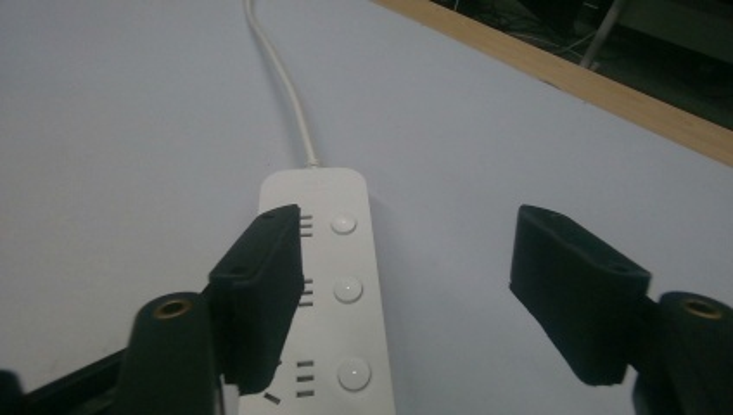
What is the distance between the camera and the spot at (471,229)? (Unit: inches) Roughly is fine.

10 in.

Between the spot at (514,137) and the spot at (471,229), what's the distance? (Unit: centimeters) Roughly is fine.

12 cm.

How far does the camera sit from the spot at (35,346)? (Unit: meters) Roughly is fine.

0.20 m.

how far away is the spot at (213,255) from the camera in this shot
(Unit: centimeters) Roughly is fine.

24 cm.

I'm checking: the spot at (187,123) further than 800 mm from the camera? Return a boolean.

False

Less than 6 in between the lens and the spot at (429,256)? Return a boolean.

False

